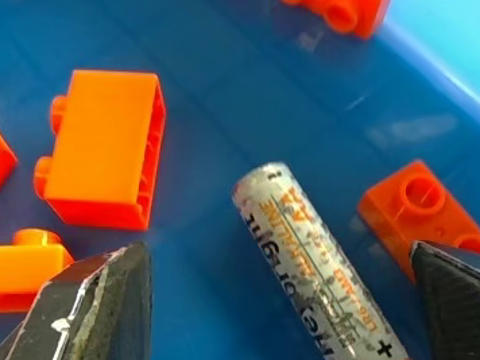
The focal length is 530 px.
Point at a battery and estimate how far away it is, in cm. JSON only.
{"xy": [322, 279], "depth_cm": 10.7}
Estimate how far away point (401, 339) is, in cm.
11.6
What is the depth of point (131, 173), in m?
0.111
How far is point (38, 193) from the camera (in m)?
0.118
